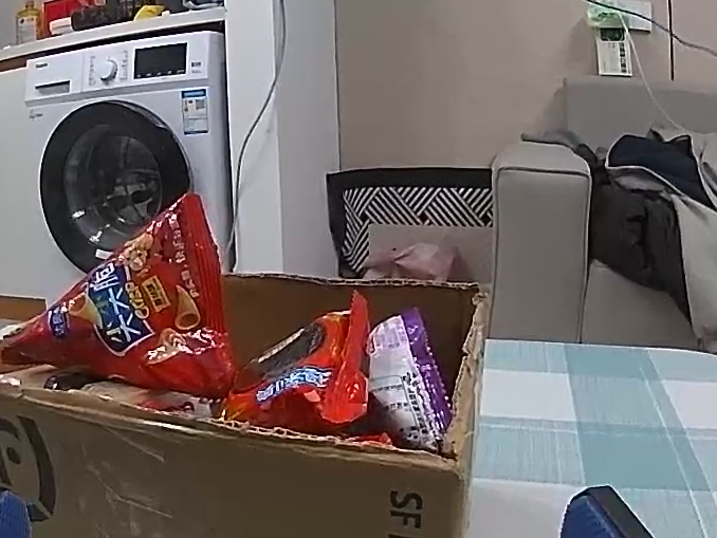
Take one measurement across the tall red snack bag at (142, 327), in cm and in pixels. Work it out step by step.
True size ~ 6.8 cm
Endpoints: (95, 269), (200, 397)
Apparent size = sqrt((200 - 95)**2 + (397 - 269)**2) = 166 px
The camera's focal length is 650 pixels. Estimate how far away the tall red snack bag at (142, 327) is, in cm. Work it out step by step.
Depth = focal length * true size / apparent size = 650 * 6.8 / 166 = 26.6 cm
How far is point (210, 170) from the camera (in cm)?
183.3
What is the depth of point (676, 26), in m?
1.831
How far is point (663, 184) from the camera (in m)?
1.290
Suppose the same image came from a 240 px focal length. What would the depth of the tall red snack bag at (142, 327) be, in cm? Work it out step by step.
Depth = focal length * true size / apparent size = 240 * 6.8 / 166 = 9.8 cm
